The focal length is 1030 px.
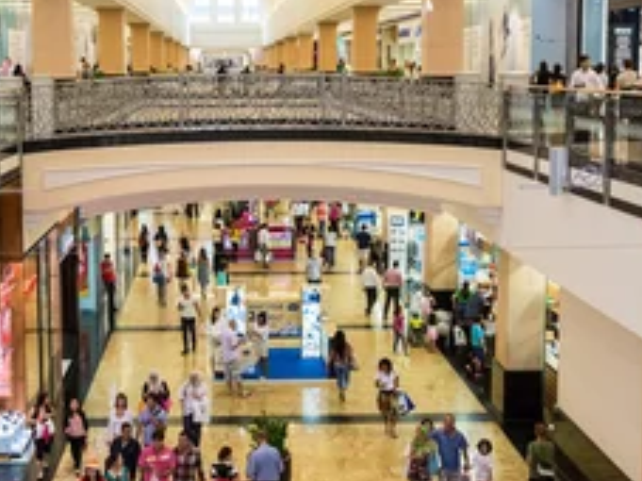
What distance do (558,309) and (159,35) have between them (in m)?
36.5

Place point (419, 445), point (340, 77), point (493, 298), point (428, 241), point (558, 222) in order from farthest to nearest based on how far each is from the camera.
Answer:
point (428, 241)
point (493, 298)
point (340, 77)
point (419, 445)
point (558, 222)

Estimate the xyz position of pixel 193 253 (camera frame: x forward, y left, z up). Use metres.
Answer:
(30.90, 3.85, -0.36)

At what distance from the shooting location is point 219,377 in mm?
19574

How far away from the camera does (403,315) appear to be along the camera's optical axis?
72.3 feet

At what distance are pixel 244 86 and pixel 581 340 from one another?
252 inches

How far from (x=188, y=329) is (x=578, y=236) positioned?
458 inches

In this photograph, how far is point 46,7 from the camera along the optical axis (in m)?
20.6

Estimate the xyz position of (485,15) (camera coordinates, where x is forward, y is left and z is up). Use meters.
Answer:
(29.52, -4.64, 6.43)

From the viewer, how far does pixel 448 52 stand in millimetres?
21874

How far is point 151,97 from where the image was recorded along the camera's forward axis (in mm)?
16037

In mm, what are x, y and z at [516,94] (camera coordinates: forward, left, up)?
(13124, -2435, 1844)

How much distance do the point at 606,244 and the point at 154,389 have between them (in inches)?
317

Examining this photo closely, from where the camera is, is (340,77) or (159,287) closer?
(340,77)

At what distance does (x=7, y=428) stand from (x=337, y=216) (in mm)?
24645

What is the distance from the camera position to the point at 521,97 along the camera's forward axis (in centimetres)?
1287

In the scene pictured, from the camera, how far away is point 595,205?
33.7 ft

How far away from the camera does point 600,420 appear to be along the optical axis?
45.6ft

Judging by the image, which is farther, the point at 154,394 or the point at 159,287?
the point at 159,287

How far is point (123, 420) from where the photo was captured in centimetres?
1397

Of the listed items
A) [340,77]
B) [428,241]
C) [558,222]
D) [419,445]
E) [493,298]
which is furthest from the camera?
[428,241]

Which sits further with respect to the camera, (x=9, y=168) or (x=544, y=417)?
(x=544, y=417)

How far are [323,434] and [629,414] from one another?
540 centimetres
